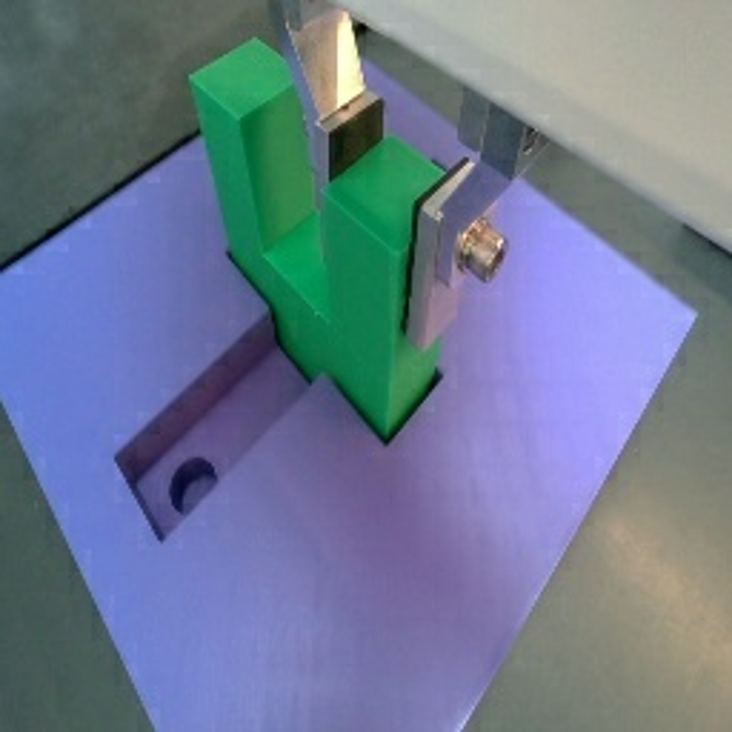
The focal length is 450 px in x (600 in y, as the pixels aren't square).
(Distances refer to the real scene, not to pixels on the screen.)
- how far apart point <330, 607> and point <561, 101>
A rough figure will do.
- 12 centimeters.
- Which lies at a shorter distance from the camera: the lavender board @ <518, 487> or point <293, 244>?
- The lavender board @ <518, 487>.
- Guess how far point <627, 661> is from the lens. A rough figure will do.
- 19 centimeters.
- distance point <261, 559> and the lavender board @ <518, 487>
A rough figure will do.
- 9 centimeters.
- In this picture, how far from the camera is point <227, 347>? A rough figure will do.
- 19 centimeters.
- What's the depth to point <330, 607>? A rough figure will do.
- 14 centimeters.
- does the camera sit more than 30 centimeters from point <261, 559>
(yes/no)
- No.
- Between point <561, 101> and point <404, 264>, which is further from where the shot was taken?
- Point <404, 264>.
